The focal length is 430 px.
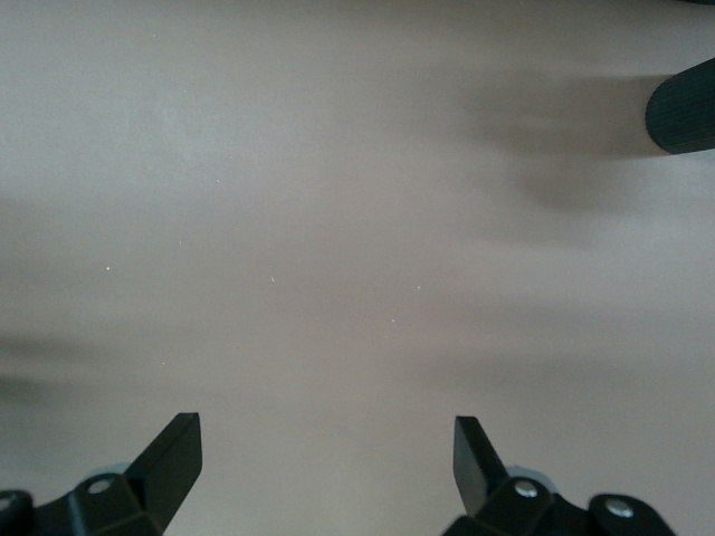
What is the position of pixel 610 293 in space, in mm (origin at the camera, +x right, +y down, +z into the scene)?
(328, 31, 563)

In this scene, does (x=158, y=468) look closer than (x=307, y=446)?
Yes

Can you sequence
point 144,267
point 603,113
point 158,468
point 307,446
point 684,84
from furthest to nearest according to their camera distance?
point 307,446 > point 144,267 > point 603,113 > point 684,84 > point 158,468

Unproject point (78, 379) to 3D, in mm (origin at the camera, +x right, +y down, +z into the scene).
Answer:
(-395, 154, 601)

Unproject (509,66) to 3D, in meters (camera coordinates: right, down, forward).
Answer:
(0.181, -0.247, 0.521)

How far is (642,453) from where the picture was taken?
60.0 centimetres

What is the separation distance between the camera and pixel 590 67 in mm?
519

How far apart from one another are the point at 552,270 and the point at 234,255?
41.6 centimetres

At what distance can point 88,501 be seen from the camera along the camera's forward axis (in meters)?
0.10

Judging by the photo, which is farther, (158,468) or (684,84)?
(684,84)

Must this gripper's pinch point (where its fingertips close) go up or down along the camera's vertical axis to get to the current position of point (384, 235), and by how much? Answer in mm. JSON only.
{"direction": "up", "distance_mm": 104}

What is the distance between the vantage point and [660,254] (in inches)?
21.79

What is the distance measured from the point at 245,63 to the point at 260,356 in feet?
1.24

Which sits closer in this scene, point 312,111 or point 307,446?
point 312,111

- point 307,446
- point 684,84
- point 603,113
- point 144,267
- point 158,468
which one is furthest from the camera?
point 307,446

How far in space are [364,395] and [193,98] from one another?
17.55 inches

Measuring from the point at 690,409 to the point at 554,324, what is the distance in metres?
0.23

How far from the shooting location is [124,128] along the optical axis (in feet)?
1.78

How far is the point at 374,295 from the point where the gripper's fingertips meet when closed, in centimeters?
40.9

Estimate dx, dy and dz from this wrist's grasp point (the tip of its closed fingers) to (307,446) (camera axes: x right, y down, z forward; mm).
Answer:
(-63, 190, 445)

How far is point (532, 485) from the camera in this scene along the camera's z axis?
10.4 cm

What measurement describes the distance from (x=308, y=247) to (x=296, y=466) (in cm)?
31.5

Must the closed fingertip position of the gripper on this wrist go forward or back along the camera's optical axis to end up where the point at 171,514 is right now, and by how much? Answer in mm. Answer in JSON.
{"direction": "back", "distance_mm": 37}

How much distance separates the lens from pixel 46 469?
62.5 centimetres

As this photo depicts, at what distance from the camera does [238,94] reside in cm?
53.3

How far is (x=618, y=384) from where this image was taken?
22.98 inches
